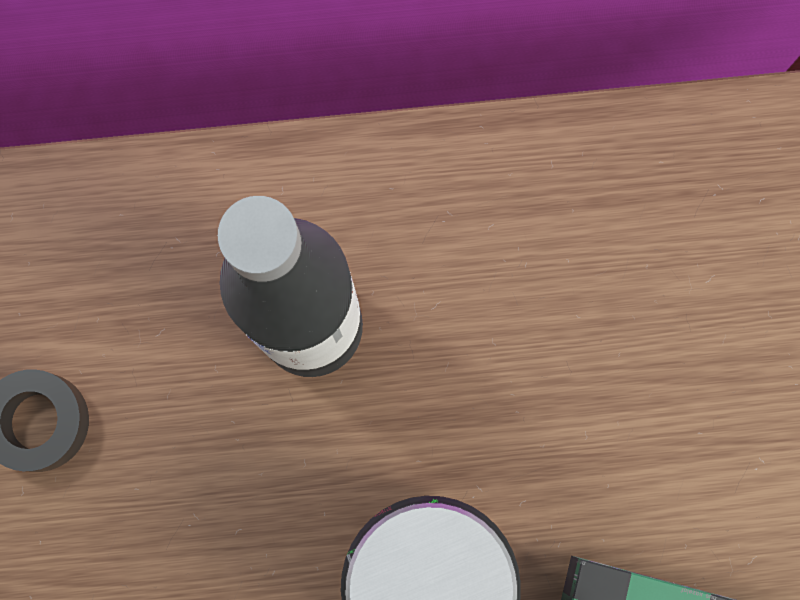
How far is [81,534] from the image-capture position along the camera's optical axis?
632mm

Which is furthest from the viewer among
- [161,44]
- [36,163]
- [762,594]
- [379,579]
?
[161,44]

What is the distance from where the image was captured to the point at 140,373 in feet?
2.12

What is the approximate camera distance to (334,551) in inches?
24.77

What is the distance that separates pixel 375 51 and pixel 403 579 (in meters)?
0.48

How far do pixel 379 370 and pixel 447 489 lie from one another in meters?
0.08

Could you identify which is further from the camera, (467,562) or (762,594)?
(762,594)

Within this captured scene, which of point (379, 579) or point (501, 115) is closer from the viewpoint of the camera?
point (379, 579)

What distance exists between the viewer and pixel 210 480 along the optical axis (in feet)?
2.09

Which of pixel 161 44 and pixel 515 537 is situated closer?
pixel 515 537

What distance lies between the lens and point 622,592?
0.58 metres

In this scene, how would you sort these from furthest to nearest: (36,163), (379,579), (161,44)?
(161,44)
(36,163)
(379,579)

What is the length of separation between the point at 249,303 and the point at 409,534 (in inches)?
4.98

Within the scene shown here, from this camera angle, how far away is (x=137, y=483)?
637mm

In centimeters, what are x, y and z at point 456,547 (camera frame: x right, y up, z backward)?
(2.5, -11.1, -50.3)

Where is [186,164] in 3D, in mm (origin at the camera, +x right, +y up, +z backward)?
(-127, 81, -669)

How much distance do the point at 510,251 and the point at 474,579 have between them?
0.727 feet

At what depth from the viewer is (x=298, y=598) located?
2.050ft

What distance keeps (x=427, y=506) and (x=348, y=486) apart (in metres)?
0.14

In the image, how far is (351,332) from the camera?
585mm

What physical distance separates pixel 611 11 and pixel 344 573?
49.3 cm

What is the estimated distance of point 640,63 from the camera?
0.94 m

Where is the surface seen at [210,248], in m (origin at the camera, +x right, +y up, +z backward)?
(-0.112, 0.030, -0.660)
